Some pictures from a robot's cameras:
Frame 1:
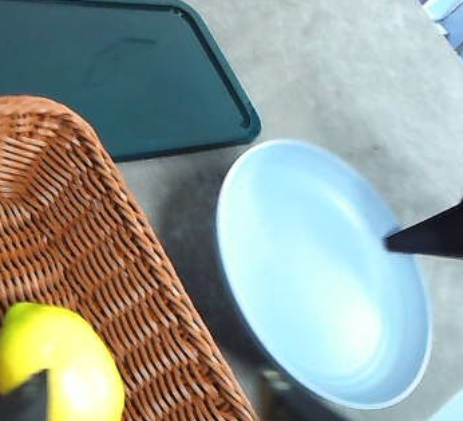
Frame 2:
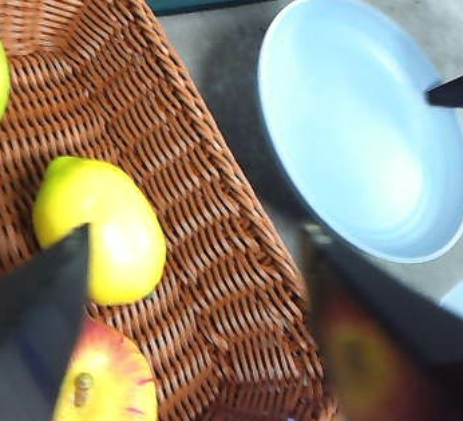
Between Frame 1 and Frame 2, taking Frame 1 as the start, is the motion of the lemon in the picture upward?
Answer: yes
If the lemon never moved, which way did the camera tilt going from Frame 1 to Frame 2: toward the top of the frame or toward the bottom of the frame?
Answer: toward the bottom of the frame
